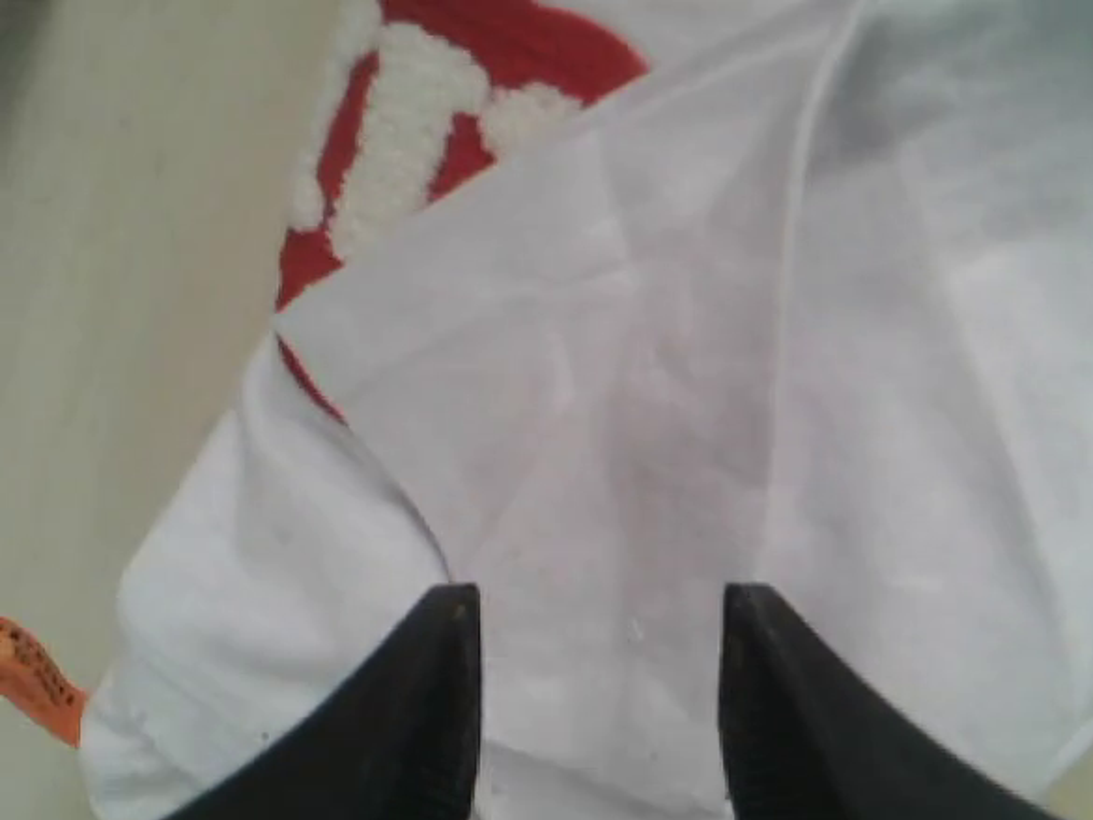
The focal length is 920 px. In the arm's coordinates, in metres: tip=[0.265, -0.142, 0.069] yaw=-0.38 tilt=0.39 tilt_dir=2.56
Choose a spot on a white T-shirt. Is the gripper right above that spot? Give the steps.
White T-shirt: pixel (615, 411)
Where the gripper would land: (697, 529)
Error right in the picture: about -0.016 m
Error up in the picture: about 0.018 m
Picture right, in the arm's axes = (cos(yaw), sin(yaw)) = (cos(-0.38), sin(-0.38)) = (0.929, -0.371)
Picture up, in the arm's axes = (-sin(yaw), cos(yaw)) = (0.371, 0.929)
Move = error right * picture right + error up * picture up = -0.016 * (0.929, -0.371) + 0.018 * (0.371, 0.929) = (-0.008, 0.023) m
New position = tip + move = (0.265, -0.142) + (-0.008, 0.023) = (0.257, -0.119) m
Length of the move = sqrt((-0.008)^2 + 0.023^2) = 0.024 m
Lined up (within 0.02 m)? 0.024 >= 0.02, so no
